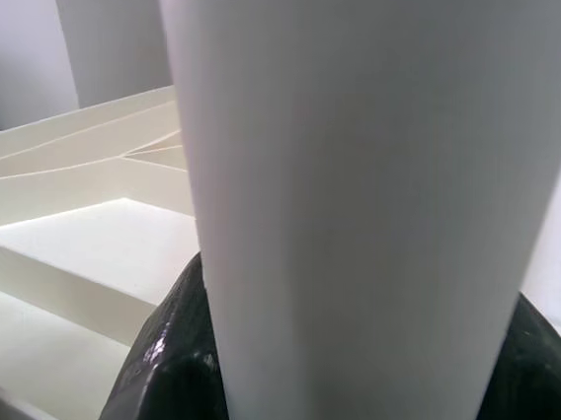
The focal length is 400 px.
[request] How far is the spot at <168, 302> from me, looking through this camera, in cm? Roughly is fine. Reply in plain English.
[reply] Measured from the camera, the spot at <168, 302> is 7 cm away.
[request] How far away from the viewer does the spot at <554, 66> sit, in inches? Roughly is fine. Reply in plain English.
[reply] The camera is separated from the spot at <554, 66> by 2 in.
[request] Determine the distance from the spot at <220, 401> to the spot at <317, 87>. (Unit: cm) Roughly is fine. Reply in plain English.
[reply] Measured point to point, the spot at <220, 401> and the spot at <317, 87> are 5 cm apart.
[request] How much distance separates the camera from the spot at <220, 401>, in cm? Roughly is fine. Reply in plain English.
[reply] The spot at <220, 401> lies at roughly 6 cm from the camera.
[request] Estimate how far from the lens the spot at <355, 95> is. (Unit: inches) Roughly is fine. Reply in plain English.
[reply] From the lens, the spot at <355, 95> is about 2 in away.
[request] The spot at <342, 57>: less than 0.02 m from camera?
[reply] no
